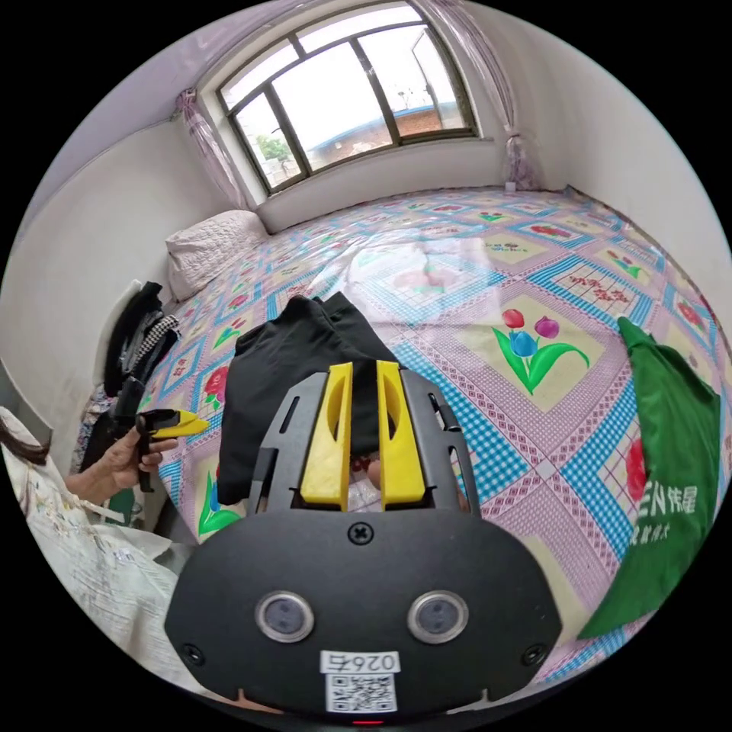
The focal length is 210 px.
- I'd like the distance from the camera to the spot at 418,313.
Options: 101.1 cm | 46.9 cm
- 46.9 cm
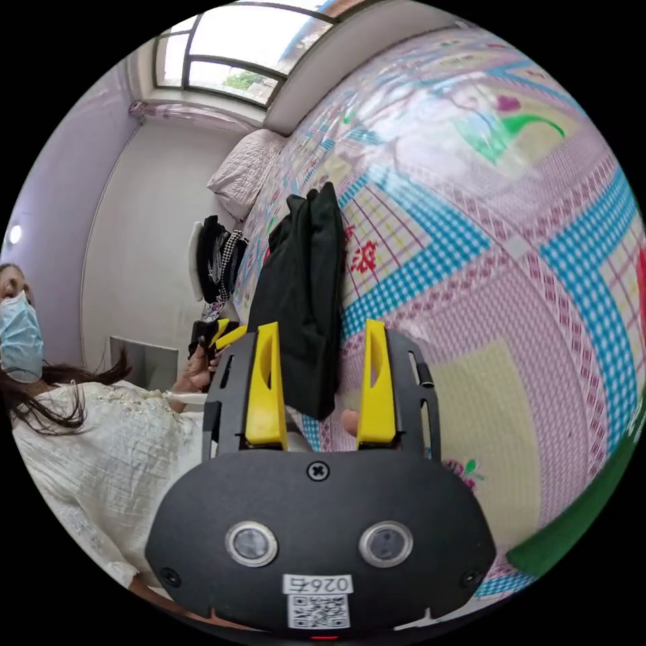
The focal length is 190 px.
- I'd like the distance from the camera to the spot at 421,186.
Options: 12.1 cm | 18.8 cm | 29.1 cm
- 18.8 cm
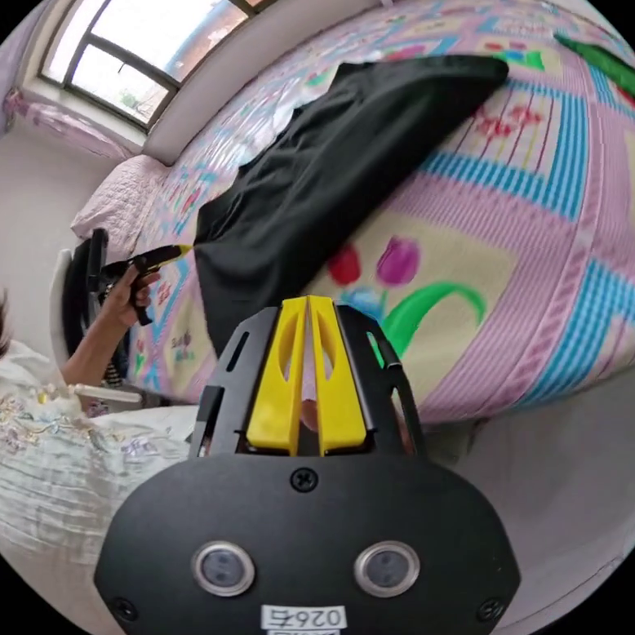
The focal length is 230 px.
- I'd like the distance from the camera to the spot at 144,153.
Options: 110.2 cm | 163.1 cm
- 163.1 cm
